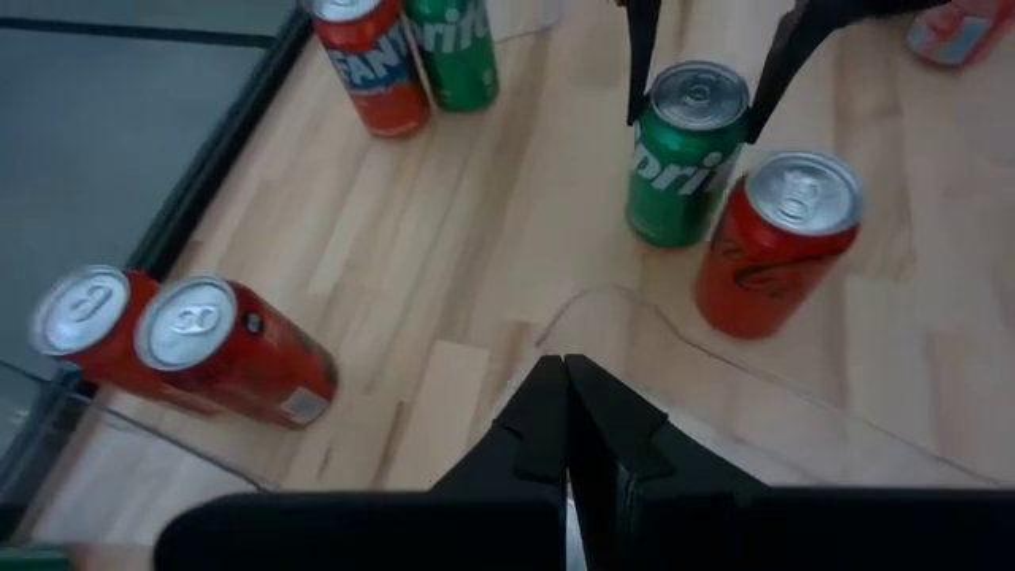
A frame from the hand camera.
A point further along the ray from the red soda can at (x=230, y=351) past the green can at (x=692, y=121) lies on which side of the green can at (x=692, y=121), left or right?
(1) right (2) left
1
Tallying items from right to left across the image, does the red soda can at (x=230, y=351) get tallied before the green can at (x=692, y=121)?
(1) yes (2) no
2
